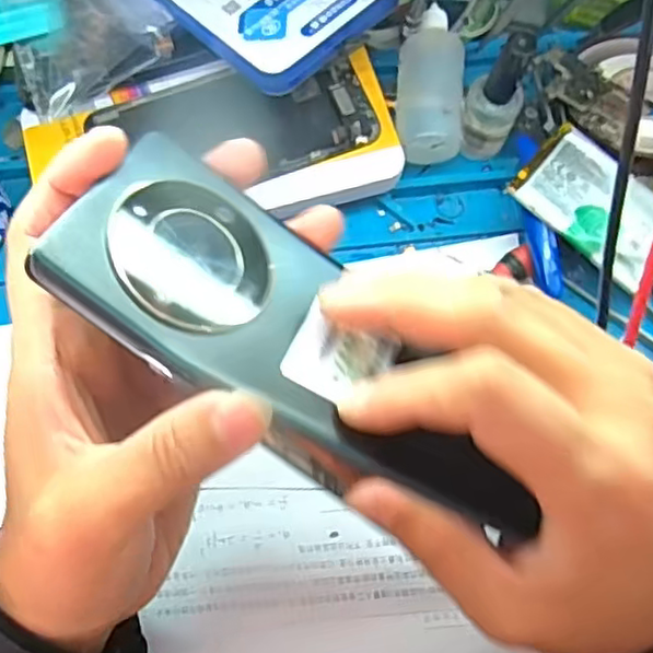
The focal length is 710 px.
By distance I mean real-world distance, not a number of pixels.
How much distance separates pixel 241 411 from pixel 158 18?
26.8 centimetres

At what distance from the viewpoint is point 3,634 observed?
0.202 meters

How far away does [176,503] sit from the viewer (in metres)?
0.243

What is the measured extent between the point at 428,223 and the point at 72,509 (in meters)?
0.261

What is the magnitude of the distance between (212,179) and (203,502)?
0.155 metres

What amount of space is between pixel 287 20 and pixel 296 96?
0.129ft

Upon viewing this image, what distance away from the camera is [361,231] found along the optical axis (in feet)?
1.251

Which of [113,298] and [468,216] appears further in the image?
[468,216]

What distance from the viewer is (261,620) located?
0.986 feet

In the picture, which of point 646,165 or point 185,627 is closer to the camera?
point 185,627

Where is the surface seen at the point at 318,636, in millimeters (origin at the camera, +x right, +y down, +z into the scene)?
(-4, 133, 299)

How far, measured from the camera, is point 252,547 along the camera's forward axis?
31.2 cm

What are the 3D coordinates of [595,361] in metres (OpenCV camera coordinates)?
(0.075, 0.010, 0.201)

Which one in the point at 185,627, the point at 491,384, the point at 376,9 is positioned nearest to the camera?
the point at 491,384

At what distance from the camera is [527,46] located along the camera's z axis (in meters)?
0.339

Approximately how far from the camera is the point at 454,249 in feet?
1.207

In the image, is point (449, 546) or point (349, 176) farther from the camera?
point (349, 176)

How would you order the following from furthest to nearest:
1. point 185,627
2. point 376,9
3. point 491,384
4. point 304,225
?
point 376,9, point 185,627, point 304,225, point 491,384

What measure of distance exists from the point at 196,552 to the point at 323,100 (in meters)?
0.240

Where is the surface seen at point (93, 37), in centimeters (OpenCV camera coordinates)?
(-12.6, -15.5, 38.2)

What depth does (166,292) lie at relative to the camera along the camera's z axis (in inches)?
8.13

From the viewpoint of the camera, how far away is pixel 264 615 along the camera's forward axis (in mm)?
302

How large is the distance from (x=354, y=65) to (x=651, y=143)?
0.164 metres
